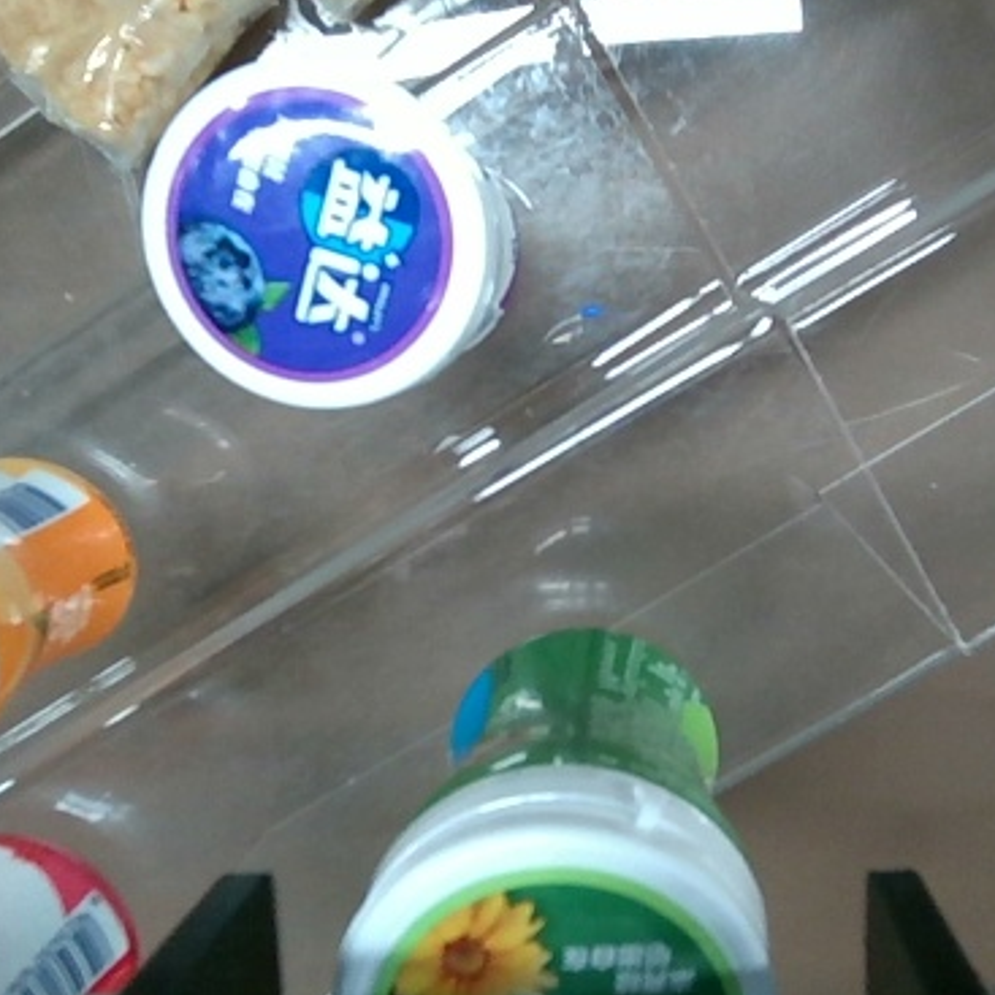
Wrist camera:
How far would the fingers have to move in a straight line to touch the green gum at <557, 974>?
Something like 3.1 cm.
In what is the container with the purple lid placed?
The container with the purple lid is in a clear plastic tray.
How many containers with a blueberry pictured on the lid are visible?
There is one such container visible.
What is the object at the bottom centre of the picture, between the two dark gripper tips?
A green container with a white-rimmed lid
